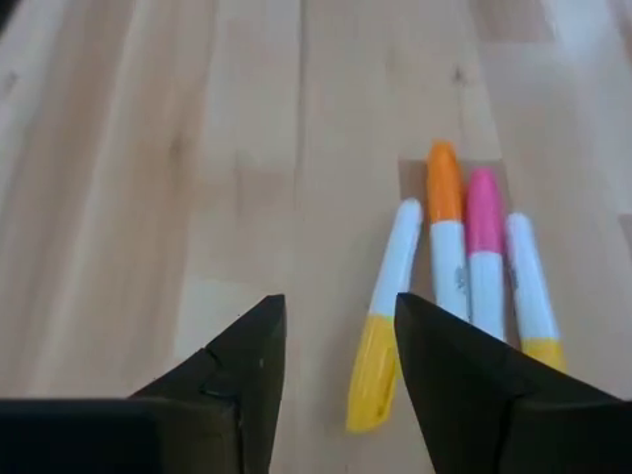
### From the camera's view, to reach the yellow cap at [374, 370], which way must the pink cap at [485, 232] travel horizontally?
left

### To head to the pink cap at [485, 232], should the yellow cap at [374, 370] move down or up in the image?
up

